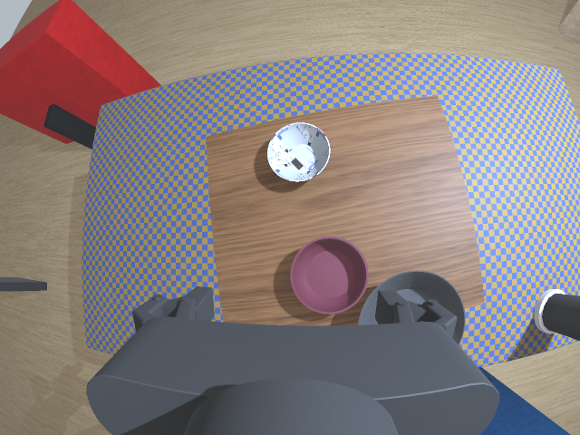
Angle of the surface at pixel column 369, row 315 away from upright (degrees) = 31 degrees
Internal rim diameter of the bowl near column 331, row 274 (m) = 0.119 meters
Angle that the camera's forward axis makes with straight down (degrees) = 13 degrees
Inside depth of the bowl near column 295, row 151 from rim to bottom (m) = 0.038 meters
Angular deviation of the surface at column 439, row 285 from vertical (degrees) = 28 degrees
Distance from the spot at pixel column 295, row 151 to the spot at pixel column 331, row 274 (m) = 0.234 meters
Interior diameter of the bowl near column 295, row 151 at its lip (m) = 0.107 meters
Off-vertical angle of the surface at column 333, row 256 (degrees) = 90 degrees
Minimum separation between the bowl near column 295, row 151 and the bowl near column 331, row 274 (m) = 0.100 meters
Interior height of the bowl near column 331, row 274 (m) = 0.041 meters
